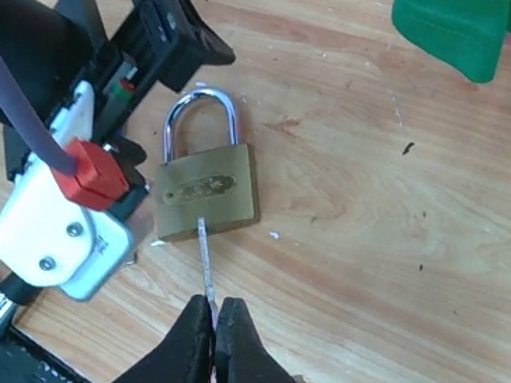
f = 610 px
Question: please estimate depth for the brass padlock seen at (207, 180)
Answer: 375mm

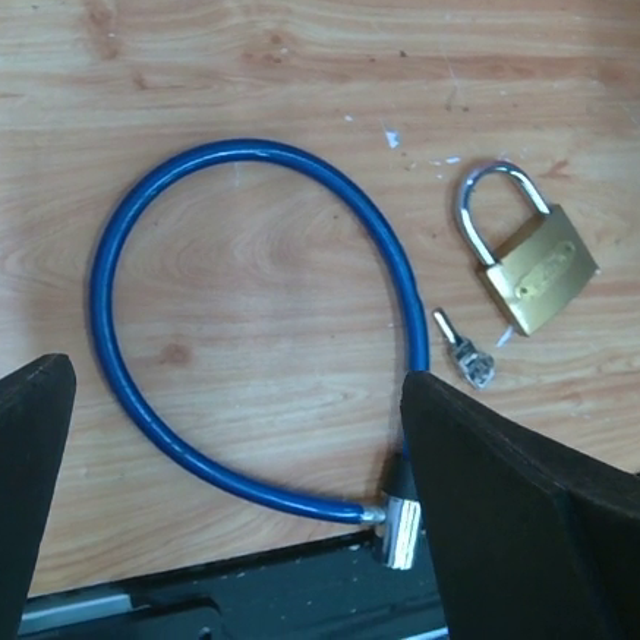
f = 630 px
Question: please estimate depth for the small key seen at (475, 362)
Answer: 374mm

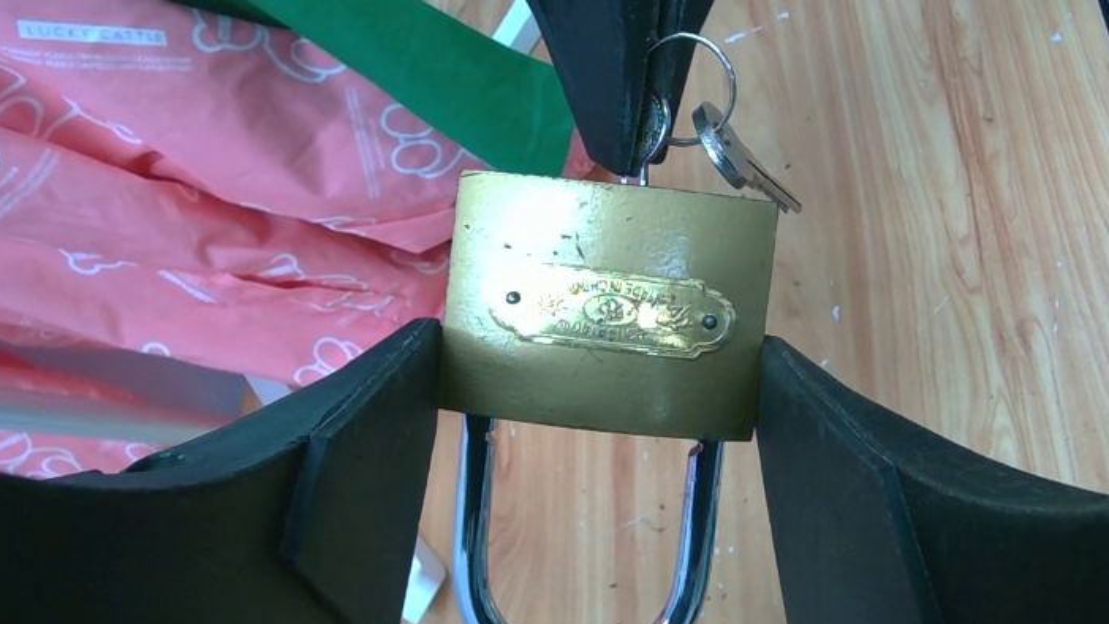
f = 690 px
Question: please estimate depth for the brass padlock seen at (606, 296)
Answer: 137mm

